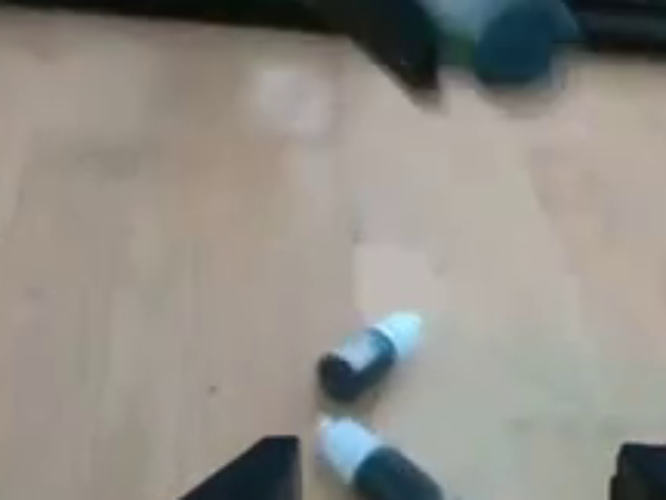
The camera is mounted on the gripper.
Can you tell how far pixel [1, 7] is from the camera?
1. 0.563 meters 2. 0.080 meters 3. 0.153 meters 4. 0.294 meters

1

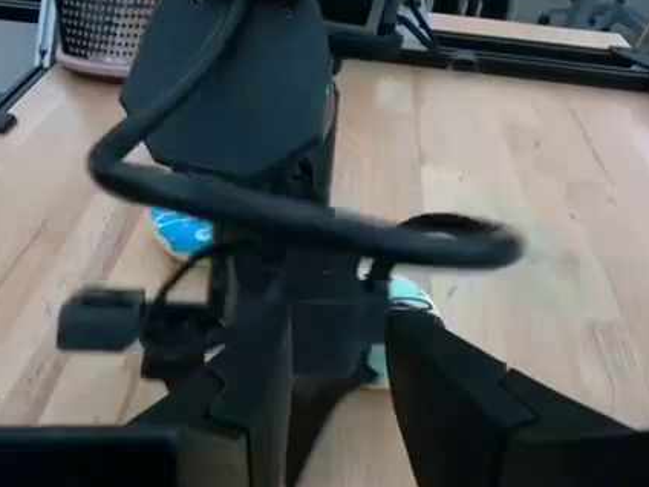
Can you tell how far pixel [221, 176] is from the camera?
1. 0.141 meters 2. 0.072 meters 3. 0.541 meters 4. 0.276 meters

1

